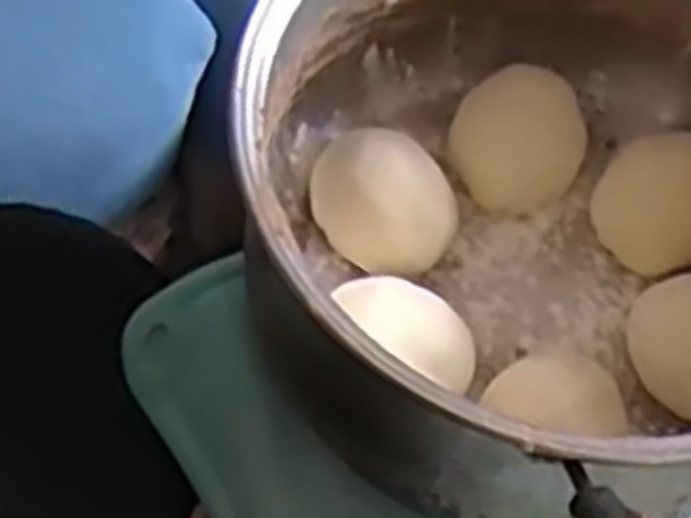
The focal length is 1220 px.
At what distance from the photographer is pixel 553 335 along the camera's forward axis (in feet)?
1.80

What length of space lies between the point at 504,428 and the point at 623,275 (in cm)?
22.2

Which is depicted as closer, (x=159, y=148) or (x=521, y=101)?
(x=521, y=101)

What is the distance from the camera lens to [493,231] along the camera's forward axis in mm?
573

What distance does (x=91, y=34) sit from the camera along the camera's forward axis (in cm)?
72.2

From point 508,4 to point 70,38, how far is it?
0.29 metres

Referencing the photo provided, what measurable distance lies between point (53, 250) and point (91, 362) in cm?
5.4

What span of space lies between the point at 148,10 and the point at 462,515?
16.25 inches

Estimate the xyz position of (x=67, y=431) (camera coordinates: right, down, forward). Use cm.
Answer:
(-11.2, 7.0, 49.1)

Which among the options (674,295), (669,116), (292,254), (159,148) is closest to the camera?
(292,254)

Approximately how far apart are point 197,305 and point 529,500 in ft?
0.57

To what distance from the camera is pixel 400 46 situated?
22.66 inches

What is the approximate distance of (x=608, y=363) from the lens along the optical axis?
553 millimetres

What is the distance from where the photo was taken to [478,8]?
1.820 ft

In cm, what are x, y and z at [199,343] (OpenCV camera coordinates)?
(-6.3, 3.7, 52.8)

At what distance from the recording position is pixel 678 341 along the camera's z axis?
518 mm

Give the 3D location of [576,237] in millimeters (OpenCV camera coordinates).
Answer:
(109, -10, 577)

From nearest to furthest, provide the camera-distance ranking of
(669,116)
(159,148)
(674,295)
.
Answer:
1. (674,295)
2. (669,116)
3. (159,148)

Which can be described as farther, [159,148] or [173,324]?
[159,148]

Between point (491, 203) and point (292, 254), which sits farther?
point (491, 203)

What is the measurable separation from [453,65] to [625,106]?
8.9 centimetres

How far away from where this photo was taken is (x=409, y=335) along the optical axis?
0.50 m

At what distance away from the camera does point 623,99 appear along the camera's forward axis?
604 mm
